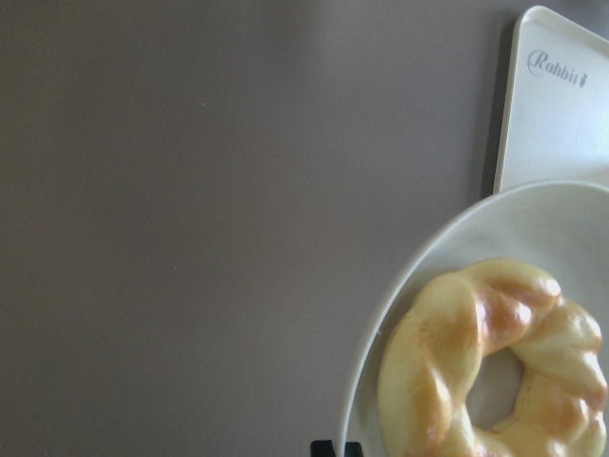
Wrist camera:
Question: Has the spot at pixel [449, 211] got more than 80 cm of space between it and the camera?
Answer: Nope.

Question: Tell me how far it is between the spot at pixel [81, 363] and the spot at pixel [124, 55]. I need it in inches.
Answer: Around 7.0 in.

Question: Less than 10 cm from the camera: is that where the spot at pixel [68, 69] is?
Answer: Nope.

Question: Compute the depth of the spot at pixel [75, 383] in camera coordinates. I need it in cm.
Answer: Around 25.8 cm.

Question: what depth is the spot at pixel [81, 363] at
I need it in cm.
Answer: Around 25.8 cm.

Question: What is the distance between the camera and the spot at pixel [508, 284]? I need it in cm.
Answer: Around 17.1 cm.

